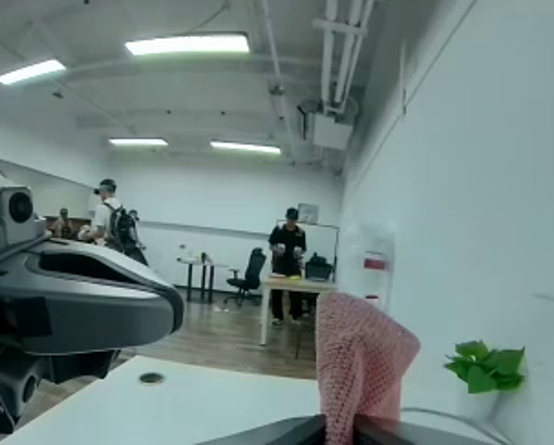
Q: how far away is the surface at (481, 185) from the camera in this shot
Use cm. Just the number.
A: 66.4
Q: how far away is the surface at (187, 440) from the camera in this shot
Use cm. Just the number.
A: 38.1
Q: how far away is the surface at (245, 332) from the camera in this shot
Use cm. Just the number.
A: 347.7
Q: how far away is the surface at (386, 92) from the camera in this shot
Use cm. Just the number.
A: 223.8
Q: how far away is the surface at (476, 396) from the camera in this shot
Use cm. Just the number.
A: 40.5
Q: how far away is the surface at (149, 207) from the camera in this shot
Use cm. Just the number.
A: 594.9
